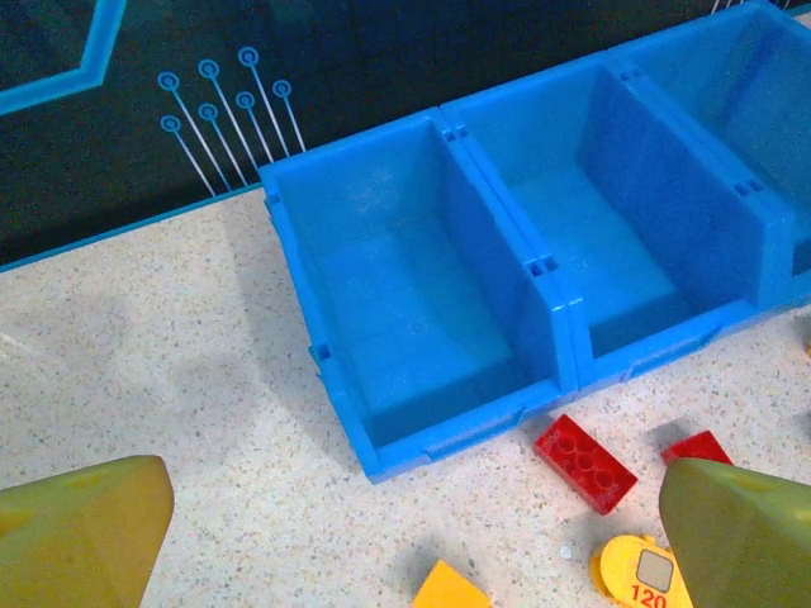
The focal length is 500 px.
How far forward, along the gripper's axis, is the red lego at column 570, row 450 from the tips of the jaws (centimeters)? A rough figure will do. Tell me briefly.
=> Approx. 20 cm.
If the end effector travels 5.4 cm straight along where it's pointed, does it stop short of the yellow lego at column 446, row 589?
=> Yes
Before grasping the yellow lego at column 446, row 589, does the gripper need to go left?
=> No
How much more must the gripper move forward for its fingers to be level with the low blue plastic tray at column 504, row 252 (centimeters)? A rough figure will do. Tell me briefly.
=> Roughly 25 cm ahead of the tips.
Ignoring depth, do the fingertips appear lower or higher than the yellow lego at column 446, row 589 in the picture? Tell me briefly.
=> In the picture, the fingertips appear higher than the yellow lego at column 446, row 589.
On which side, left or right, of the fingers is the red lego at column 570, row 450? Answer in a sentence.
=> I'm going with right.
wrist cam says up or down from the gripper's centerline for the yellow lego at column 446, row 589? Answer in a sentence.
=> Go down to aim at the yellow lego at column 446, row 589.
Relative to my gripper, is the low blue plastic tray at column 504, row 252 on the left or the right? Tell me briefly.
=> The low blue plastic tray at column 504, row 252? right.
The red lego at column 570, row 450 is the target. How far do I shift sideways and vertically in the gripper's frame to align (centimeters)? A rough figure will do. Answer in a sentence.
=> To center the red lego at column 570, row 450 on the tool axis, the gripper moves 11 cm to the right and 18 cm down.
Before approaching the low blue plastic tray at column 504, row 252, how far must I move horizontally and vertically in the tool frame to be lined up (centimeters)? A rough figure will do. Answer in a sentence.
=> In the end effector's frame, pointing the fingers straight at the low blue plastic tray at column 504, row 252 calls for a shift of 6 cm to the right and 5 cm down.
